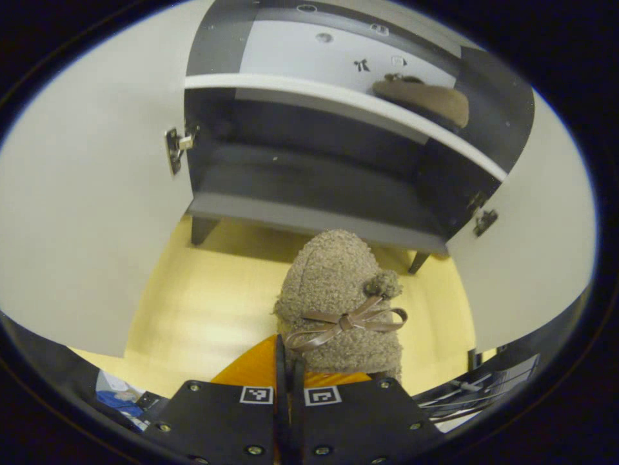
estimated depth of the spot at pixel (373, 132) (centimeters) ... 37.7
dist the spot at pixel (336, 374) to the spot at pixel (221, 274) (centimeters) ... 26.5
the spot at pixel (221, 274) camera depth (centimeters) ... 29.9
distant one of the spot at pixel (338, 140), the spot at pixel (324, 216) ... spot at pixel (338, 140)
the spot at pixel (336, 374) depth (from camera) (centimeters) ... 8.6
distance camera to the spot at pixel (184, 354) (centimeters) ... 19.8
